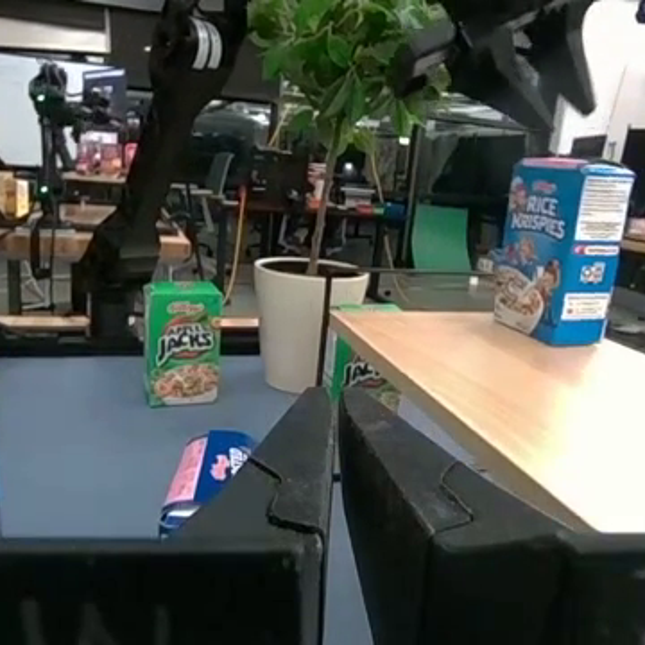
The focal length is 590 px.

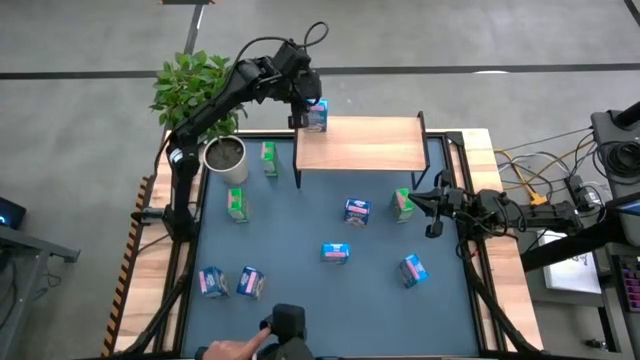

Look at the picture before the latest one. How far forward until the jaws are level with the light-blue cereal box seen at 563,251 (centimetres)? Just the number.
27.5
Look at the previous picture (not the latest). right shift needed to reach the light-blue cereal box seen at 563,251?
Yes
